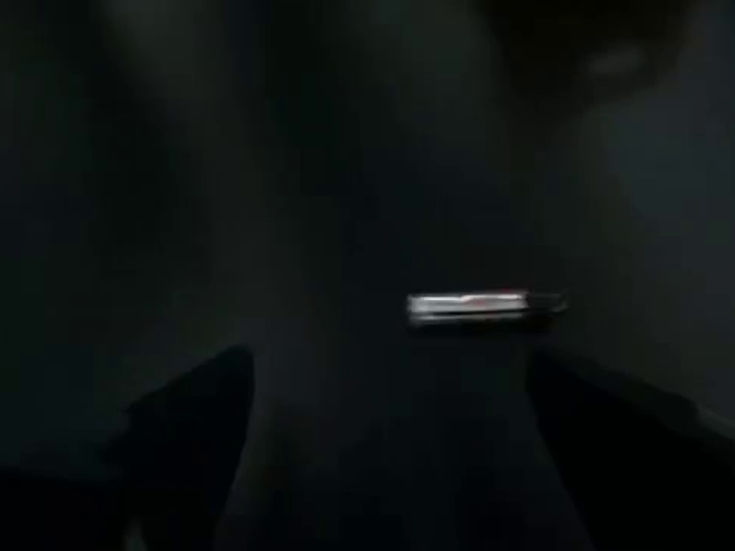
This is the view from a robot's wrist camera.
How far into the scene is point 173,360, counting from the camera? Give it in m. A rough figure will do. About 0.15m
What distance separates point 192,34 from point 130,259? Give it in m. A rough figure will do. About 0.11m
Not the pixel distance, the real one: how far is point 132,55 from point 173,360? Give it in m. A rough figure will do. About 0.13m
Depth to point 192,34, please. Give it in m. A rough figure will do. About 0.20m
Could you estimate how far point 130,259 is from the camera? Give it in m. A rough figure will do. About 0.16m
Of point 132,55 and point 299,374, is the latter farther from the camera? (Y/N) N
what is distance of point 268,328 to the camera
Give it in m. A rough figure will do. About 0.15m
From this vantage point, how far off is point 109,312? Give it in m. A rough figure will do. About 0.15m
